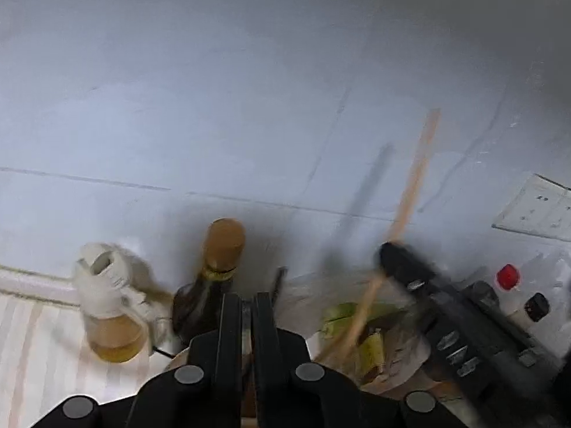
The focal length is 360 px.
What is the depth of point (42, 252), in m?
0.38
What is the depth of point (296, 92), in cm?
25.2
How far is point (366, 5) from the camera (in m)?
0.20
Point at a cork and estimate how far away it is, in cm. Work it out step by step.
Pixel: (225, 240)
Edges: (217, 270), (231, 219)
Span in the image = √((231 − 217)² + (270 − 219)²) = 53 px
Actual span ≈ 4.6 cm
Distance from the camera = focal length × actual span / span in the image = 360 × 4.6 / 53 = 31.2 cm
